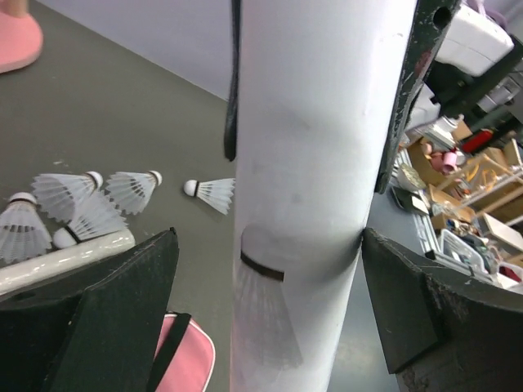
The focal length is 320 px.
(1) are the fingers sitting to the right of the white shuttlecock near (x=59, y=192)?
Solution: yes
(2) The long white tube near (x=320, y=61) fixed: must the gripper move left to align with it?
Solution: no
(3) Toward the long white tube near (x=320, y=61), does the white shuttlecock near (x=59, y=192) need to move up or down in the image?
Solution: up
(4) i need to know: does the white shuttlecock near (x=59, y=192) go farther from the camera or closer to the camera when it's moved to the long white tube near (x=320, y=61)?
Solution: closer
